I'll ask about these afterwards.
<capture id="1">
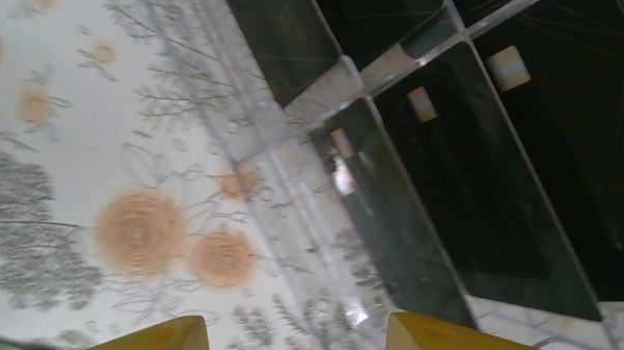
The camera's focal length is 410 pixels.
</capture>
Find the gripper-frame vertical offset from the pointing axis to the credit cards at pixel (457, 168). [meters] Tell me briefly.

Go 0.017 metres up.

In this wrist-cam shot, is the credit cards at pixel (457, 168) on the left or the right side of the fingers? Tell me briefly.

It's right for the credit cards at pixel (457, 168).

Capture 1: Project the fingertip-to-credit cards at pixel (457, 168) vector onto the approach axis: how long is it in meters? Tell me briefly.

Around 0.054 metres forward.

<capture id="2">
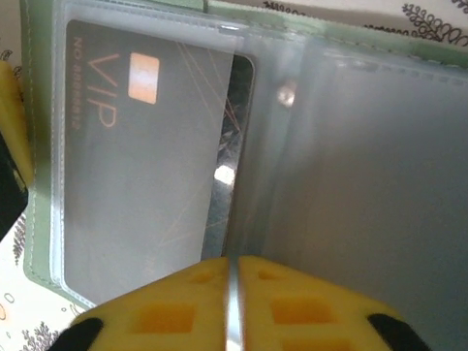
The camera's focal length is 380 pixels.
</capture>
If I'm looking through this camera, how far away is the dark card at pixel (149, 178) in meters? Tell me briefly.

Approximately 0.106 metres.

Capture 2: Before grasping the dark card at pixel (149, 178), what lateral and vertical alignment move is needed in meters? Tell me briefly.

I'd say 0.023 metres to the left and 0.015 metres up.

